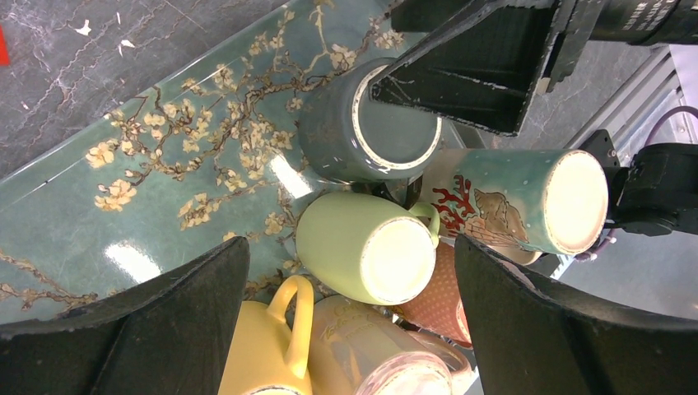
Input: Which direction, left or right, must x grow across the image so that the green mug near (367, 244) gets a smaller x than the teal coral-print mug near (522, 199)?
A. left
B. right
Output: B
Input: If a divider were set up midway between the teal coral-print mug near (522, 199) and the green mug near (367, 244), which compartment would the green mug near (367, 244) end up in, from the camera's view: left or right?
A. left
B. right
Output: A
